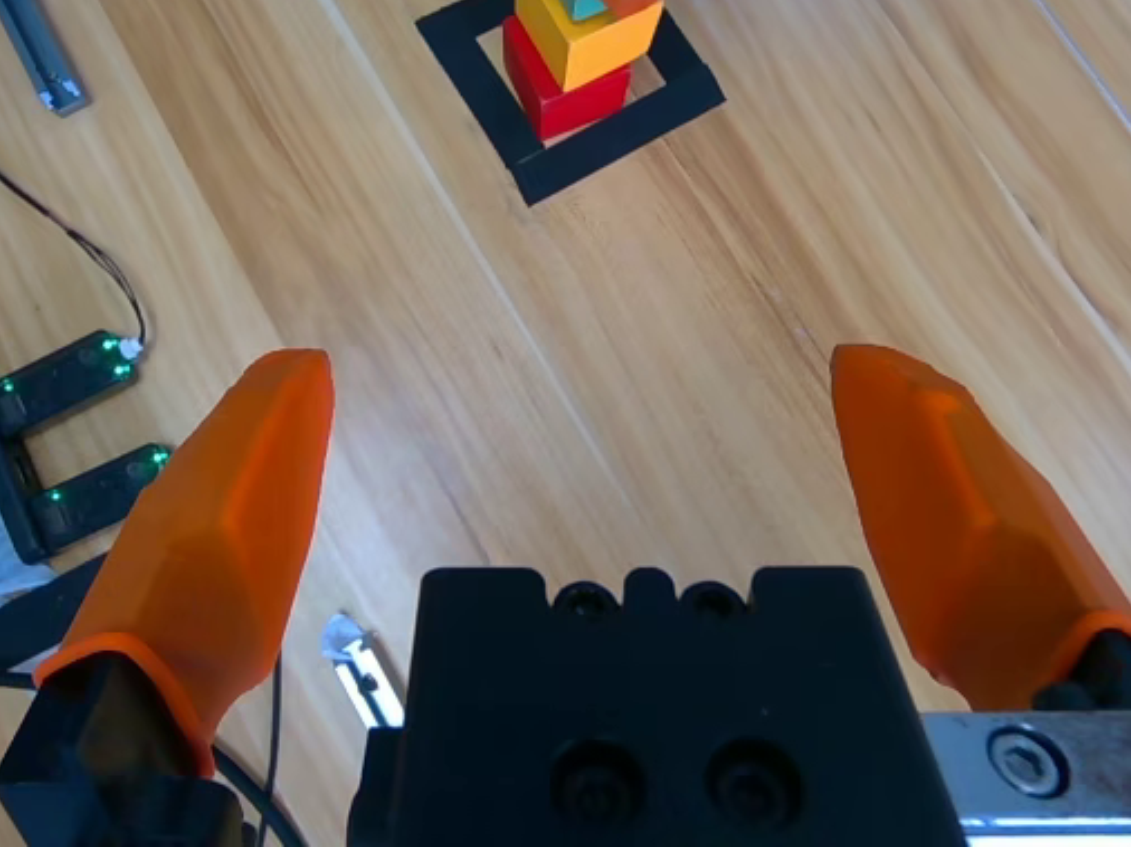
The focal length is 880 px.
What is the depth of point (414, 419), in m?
0.363
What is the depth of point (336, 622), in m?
0.345
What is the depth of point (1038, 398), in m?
0.371
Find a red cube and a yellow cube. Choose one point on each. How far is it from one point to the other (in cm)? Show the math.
Red cube: pixel (557, 110), depth ≈ 36.4 cm
Yellow cube: pixel (582, 52), depth ≈ 31.9 cm
Gap in the image plane ≈ 1.3 cm
Depth gap = 36.4 - 31.9 = 4.5 cm
Distance = sqrt(gap in the image plane^2 + depth gap^2) = sqrt(1.3^2 + 4.5^2) = 4.7 cm
